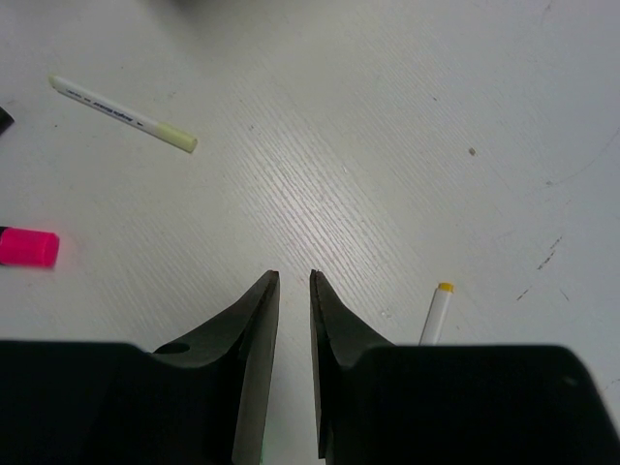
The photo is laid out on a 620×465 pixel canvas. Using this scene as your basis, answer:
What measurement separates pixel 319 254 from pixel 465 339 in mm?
137

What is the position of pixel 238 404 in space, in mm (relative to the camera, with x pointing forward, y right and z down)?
(66, -12, 29)

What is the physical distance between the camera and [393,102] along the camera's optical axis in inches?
12.69

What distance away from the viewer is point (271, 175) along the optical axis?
30.6cm

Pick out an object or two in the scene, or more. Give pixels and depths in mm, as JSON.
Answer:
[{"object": "yellow-tipped pen", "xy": [436, 315], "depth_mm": 303}]

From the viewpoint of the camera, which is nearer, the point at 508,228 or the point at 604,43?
the point at 508,228

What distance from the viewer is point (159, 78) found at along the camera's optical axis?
30.8cm

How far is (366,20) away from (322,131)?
110 millimetres

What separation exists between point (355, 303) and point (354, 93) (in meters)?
0.175

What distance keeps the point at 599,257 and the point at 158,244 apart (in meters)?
0.367

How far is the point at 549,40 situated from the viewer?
0.343m

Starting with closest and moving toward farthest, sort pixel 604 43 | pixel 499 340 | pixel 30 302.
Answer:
1. pixel 30 302
2. pixel 499 340
3. pixel 604 43

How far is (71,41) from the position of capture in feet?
1.000

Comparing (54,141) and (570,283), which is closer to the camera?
(54,141)

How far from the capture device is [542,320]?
31.2 centimetres

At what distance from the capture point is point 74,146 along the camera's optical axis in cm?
29.5

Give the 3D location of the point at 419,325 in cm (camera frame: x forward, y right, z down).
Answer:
(30.2, 8.8, 6.9)

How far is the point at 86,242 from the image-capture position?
288 millimetres
